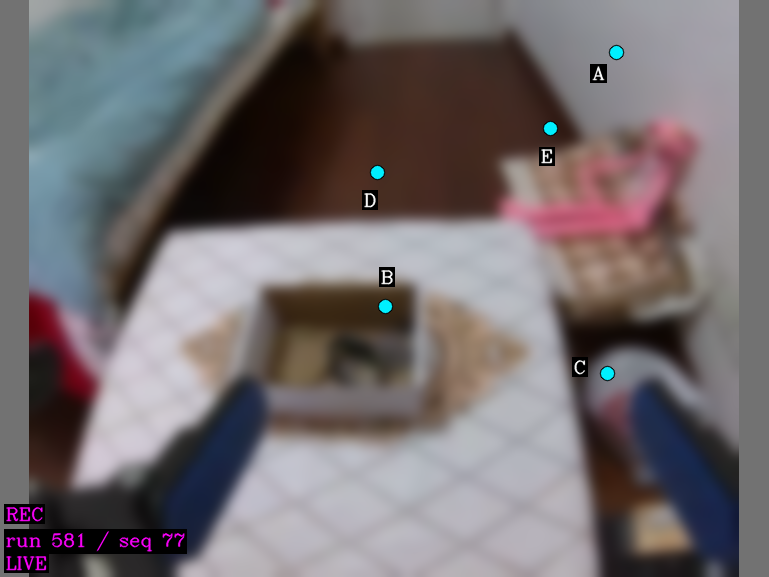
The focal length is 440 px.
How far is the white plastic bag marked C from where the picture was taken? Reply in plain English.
I'd say 785 mm.
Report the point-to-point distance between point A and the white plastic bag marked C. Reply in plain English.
Around 879 mm.
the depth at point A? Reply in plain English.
Around 976 mm.
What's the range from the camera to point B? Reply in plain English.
The depth is 482 mm.
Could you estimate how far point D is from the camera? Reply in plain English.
Roughly 1455 mm.
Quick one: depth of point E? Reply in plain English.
It's about 1555 mm away.
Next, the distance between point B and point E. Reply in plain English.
Roughly 1407 mm in a straight line.
